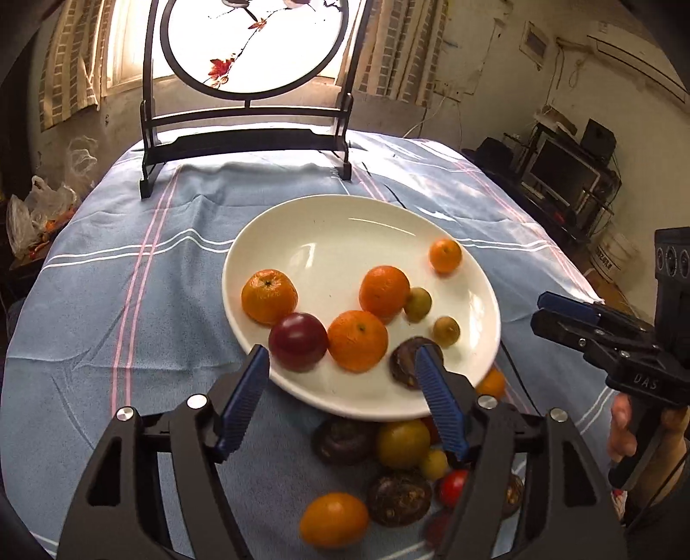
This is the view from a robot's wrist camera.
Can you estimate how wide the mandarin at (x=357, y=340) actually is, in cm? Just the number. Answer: 4.5
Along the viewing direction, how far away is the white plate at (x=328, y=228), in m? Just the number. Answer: 0.293
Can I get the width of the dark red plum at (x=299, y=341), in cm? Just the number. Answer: 4.0
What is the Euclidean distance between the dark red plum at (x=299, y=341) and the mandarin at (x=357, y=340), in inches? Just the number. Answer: 1.5
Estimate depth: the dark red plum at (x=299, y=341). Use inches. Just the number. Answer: 6.5
